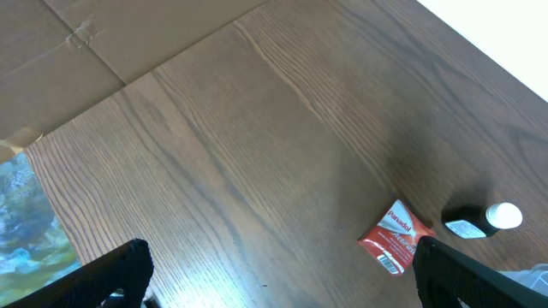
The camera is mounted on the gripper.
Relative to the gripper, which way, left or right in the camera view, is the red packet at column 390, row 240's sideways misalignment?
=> right
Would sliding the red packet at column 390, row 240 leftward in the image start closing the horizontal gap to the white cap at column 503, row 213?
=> no
